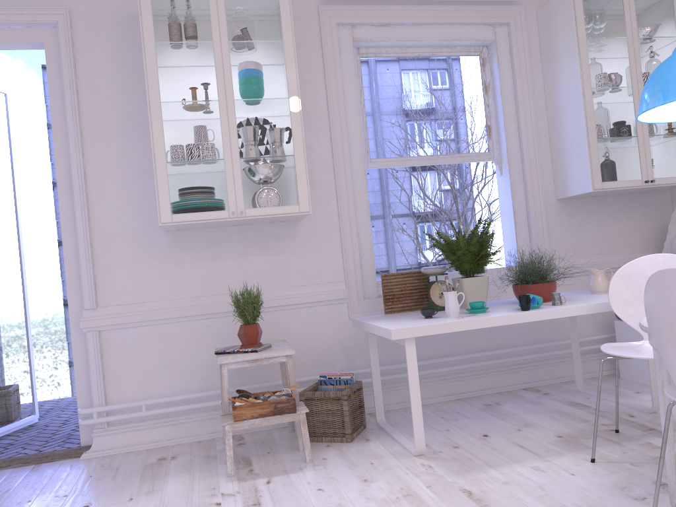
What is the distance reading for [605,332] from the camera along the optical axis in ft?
13.5

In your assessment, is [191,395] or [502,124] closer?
[191,395]

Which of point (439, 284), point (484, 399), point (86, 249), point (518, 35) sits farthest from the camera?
point (518, 35)

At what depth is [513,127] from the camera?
159 inches

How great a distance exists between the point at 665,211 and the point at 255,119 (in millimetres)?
3051

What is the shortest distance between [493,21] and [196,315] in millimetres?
2774

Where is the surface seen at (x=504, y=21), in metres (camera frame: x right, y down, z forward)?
(1.14, -1.59, 4.01)

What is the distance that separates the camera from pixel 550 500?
216 centimetres

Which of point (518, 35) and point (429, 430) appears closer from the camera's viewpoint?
point (429, 430)

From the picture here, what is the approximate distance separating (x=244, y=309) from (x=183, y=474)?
85 cm

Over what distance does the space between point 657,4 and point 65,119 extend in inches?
150

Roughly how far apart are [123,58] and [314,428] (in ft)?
7.87

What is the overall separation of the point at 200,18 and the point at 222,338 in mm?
1816

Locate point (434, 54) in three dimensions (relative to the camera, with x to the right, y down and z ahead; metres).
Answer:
(0.66, -1.37, 4.04)

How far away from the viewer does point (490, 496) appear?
2.25 metres

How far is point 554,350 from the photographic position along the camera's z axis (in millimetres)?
4008

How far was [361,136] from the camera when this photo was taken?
3794 mm

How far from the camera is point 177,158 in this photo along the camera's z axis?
311 cm

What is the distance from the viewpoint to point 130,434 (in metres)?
3.37

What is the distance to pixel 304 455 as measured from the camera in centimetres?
294

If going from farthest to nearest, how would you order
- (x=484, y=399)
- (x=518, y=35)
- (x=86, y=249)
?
(x=518, y=35) → (x=484, y=399) → (x=86, y=249)

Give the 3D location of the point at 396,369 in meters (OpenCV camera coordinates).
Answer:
(0.37, 0.74, 3.75)

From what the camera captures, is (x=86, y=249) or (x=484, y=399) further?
(x=484, y=399)
